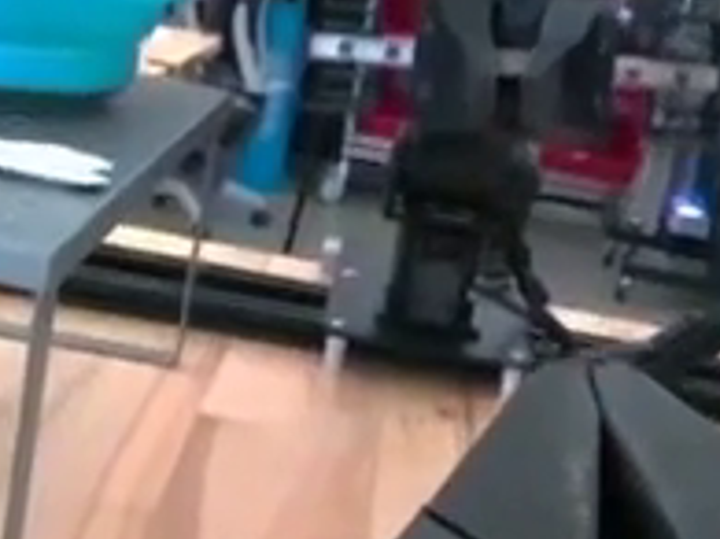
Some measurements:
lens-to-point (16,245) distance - 33.0cm
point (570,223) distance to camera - 399.9cm
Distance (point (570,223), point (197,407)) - 348.3cm
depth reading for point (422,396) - 68.4cm
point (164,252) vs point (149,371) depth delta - 13.0cm
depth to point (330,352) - 71.2cm
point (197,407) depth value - 61.6cm
